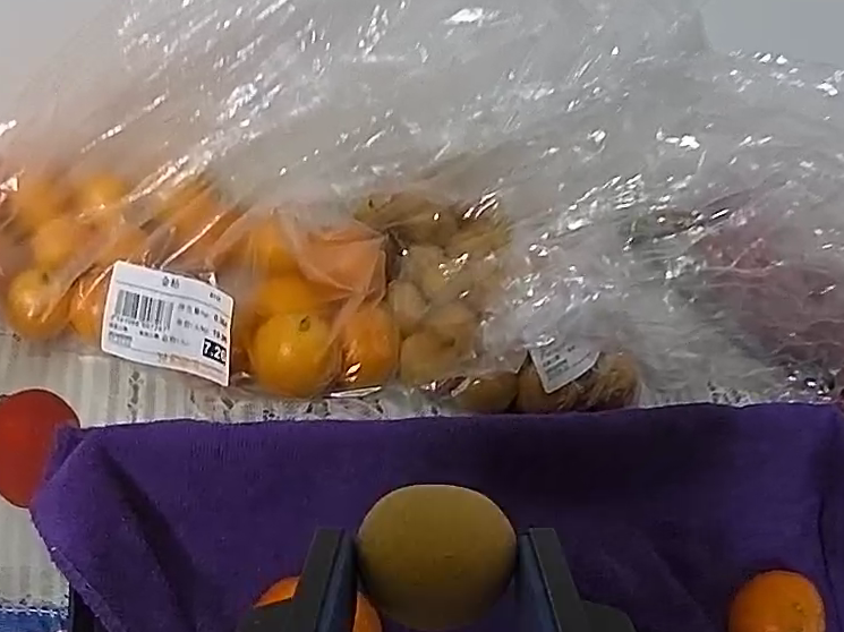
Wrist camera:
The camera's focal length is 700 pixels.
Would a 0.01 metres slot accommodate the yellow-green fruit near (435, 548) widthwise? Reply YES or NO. NO
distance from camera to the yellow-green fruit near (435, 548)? 0.110 metres
